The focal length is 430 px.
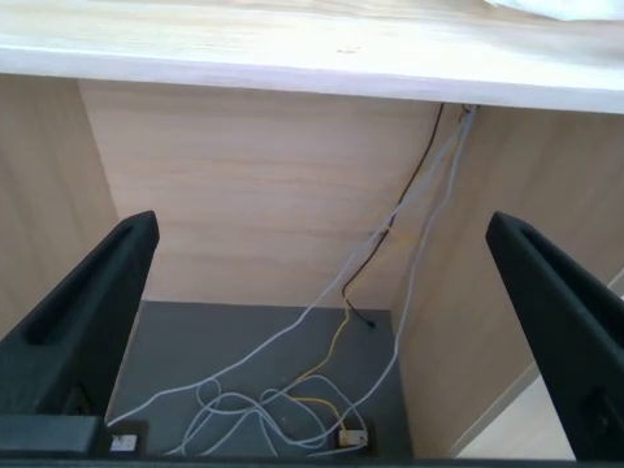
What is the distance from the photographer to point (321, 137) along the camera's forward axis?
2.913 ft

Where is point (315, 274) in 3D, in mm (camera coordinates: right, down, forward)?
(8, 116, 1193)

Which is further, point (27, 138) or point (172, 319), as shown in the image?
point (172, 319)

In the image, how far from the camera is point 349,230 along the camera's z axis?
1.074 meters

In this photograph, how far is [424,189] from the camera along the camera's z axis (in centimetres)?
98.4

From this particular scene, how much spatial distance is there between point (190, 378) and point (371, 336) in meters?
0.513

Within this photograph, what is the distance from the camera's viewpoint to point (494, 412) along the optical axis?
0.721 metres

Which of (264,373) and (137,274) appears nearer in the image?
(137,274)

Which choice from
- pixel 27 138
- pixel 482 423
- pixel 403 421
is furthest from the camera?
pixel 403 421

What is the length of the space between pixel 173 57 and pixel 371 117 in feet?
2.210

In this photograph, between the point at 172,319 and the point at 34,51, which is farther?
the point at 172,319

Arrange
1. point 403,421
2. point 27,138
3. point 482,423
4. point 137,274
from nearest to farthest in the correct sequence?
point 137,274, point 27,138, point 482,423, point 403,421

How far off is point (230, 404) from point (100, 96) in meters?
0.776

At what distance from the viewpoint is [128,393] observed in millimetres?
1060

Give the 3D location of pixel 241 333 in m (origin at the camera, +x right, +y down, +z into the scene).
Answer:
(-0.201, 0.283, 1.194)

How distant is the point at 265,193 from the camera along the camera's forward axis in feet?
3.227

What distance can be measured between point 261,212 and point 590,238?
676 millimetres

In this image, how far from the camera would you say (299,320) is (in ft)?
4.053

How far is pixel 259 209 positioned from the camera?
1021mm

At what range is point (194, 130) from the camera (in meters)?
0.867

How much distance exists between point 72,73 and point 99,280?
0.194 meters

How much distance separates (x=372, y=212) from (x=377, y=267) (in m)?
0.199

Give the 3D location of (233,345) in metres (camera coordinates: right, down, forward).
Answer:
(-0.219, 0.310, 1.169)
